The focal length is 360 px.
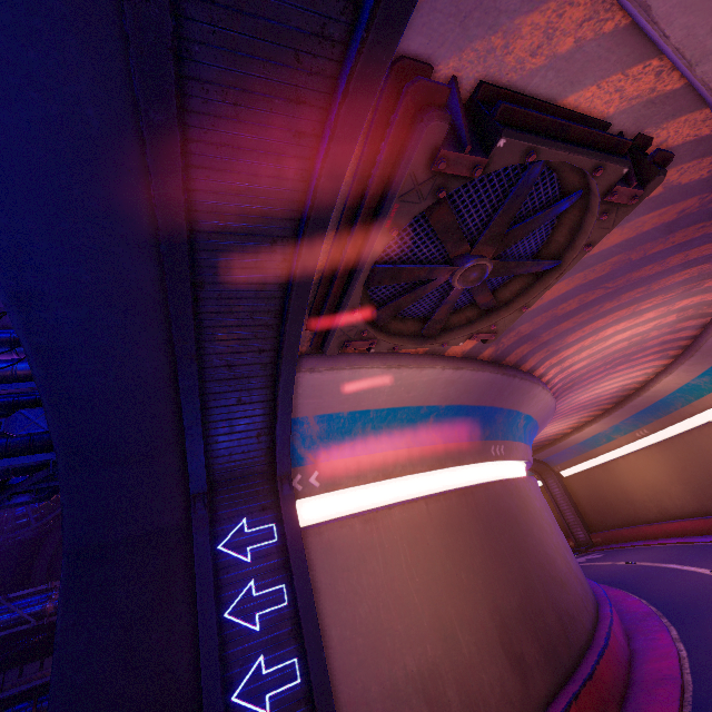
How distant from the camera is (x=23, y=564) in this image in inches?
1561

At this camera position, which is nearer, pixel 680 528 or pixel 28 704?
pixel 28 704

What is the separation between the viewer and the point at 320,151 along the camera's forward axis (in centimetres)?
484

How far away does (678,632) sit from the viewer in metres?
15.5

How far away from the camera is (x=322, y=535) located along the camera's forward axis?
10.1 m

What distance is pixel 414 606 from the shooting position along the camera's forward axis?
10.1 meters

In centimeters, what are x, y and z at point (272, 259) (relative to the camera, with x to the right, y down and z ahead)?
(-153, -175, 648)

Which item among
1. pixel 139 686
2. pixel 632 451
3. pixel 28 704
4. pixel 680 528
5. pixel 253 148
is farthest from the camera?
pixel 632 451

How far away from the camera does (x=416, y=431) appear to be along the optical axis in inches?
495

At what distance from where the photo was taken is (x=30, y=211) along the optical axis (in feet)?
16.9

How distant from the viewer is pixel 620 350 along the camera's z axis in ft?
64.3

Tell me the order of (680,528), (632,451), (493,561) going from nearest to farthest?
1. (493,561)
2. (680,528)
3. (632,451)

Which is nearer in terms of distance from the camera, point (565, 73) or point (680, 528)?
point (565, 73)

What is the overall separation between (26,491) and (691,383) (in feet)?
119

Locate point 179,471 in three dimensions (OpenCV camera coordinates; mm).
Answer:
(-4377, 2858, 8836)

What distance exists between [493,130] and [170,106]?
411 cm

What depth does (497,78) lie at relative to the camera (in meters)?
5.19

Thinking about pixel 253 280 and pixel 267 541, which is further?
pixel 267 541

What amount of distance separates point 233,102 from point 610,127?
656cm

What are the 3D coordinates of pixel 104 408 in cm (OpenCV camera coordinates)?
(-554, 116, 782)

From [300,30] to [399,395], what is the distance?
364 inches

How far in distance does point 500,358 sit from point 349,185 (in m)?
10.3

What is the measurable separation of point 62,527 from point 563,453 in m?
46.8
